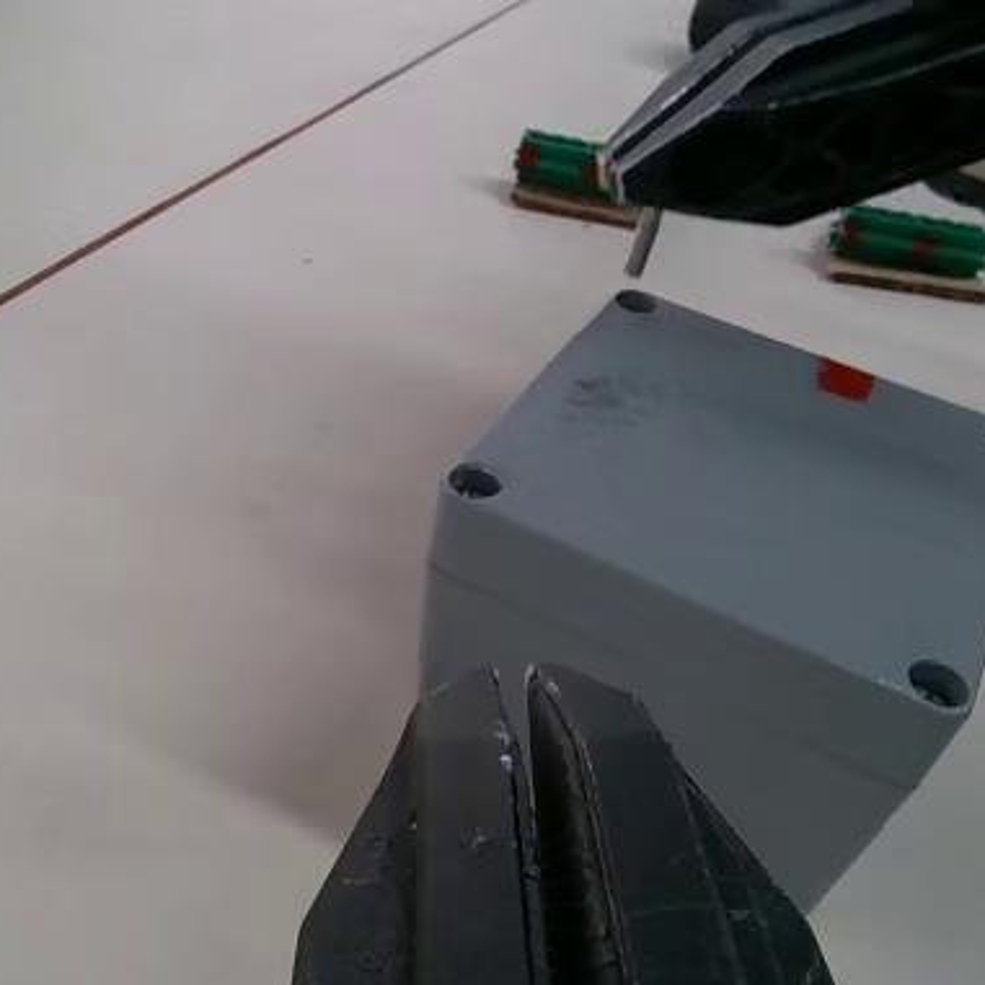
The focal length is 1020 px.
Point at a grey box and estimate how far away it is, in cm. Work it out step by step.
Position in the image: (769, 554)
Endpoints: (495, 425), (971, 703)
Size in the image = √((971 - 495)² + (703 - 425)²) = 551 px
Actual size ≈ 7.5 cm
Distance from the camera = focal length × actual size / size in the image = 1020 × 7.5 / 551 = 13.9 cm
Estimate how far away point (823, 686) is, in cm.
13.0
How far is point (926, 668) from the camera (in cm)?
12.9
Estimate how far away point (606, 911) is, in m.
0.064
